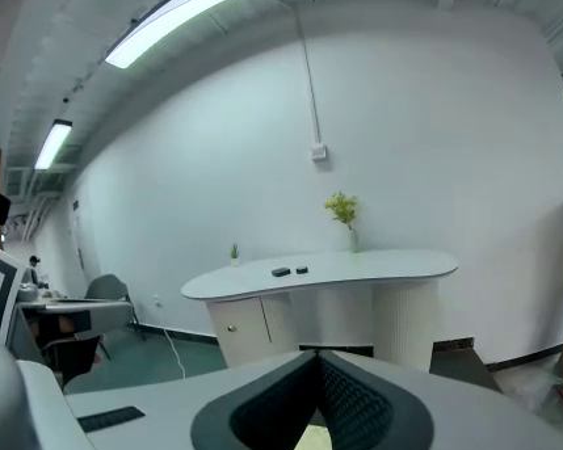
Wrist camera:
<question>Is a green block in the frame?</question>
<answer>No.</answer>
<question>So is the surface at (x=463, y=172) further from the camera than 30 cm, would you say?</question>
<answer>Yes.</answer>
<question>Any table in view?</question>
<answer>Yes.</answer>
